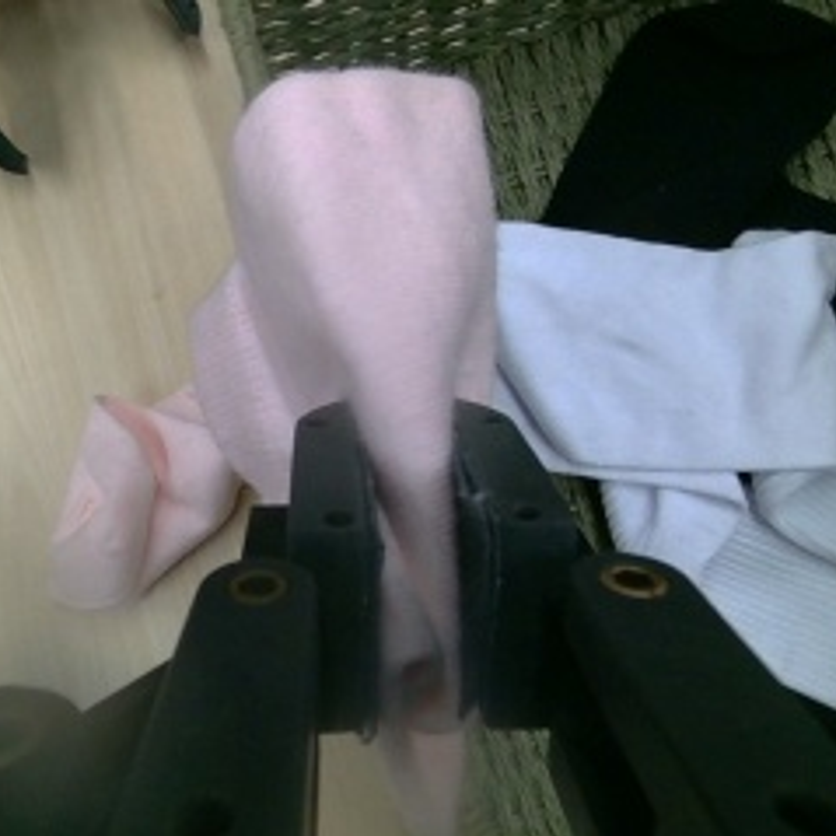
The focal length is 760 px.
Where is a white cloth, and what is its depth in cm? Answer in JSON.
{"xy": [680, 383], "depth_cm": 25.5}
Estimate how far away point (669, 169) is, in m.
0.270
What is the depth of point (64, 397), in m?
0.319
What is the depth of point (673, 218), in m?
0.266
